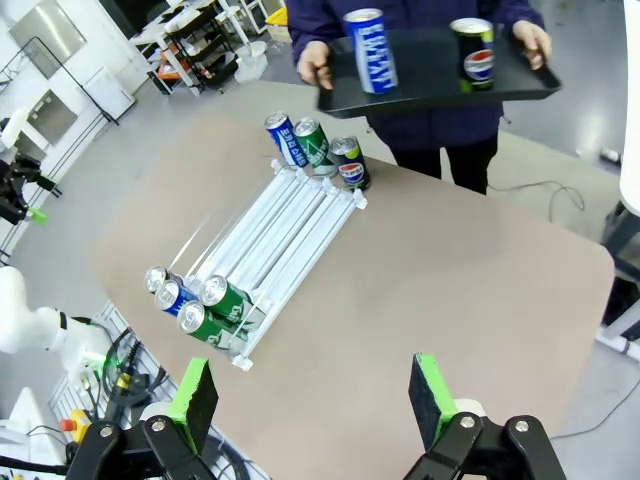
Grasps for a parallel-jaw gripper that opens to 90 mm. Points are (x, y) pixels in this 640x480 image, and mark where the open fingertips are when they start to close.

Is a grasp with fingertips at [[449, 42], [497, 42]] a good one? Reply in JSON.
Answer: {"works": true}

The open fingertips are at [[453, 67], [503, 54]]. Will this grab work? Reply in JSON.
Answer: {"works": false, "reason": "misses"}

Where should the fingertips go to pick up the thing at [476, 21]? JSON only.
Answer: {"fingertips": [[446, 41], [499, 43]]}

